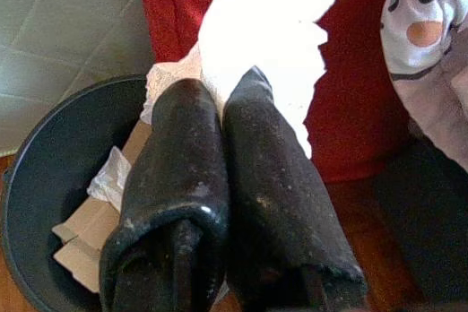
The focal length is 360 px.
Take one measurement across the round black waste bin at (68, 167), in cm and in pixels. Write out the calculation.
Real size: about 23.8 cm
Endpoints: (39, 309), (85, 88)
Apparent size = sqrt((85 - 39)^2 + (309 - 88)^2) = 226 px
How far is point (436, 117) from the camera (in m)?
0.334
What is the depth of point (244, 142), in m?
0.062
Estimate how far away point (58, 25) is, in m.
0.460
